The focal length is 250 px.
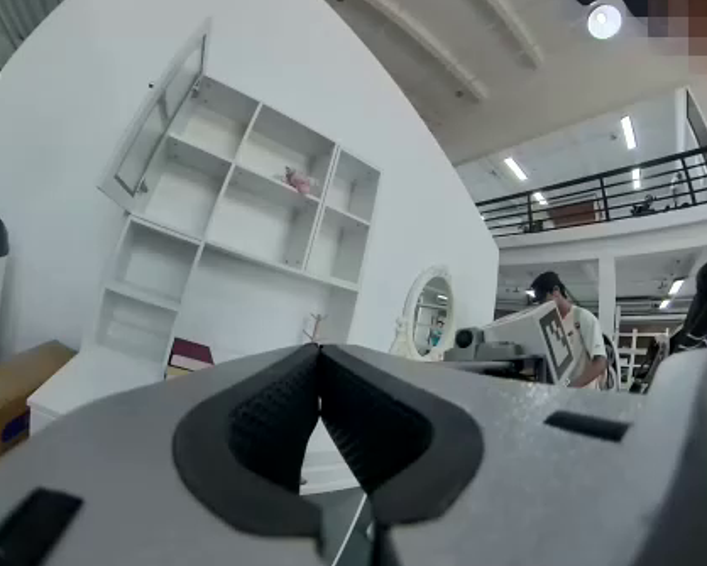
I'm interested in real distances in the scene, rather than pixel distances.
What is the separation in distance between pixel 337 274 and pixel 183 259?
0.721 m

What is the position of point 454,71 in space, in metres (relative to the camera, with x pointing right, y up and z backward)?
(2.180, 4.002, -3.868)

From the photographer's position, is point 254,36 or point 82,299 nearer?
point 82,299

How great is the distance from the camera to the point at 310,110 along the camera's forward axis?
1.215m

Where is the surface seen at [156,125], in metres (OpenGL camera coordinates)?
(-0.580, 0.443, -0.519)

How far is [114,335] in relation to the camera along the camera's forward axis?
77.8 centimetres

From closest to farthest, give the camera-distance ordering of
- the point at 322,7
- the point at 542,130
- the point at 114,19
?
the point at 114,19
the point at 322,7
the point at 542,130

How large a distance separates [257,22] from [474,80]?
5.079 meters

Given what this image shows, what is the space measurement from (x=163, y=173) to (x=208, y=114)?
37.2cm

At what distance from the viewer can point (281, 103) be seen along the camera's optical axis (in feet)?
3.637

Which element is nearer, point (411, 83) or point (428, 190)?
point (428, 190)

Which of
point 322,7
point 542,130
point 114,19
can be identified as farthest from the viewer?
point 542,130

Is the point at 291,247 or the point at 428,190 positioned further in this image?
the point at 428,190

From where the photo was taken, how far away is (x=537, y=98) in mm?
3665

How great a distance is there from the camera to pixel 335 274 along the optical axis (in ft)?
4.248

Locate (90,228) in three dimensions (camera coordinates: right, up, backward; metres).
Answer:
(-1.030, 0.155, -0.683)

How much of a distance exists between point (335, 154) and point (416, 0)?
14.853ft

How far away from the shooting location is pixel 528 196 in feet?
12.912

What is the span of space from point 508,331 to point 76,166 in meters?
1.395

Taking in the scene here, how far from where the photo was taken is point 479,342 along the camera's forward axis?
0.229 m

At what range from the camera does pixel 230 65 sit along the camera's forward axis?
0.914m

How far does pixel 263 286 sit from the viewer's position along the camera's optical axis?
114.9cm

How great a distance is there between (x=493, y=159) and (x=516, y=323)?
6.246 metres
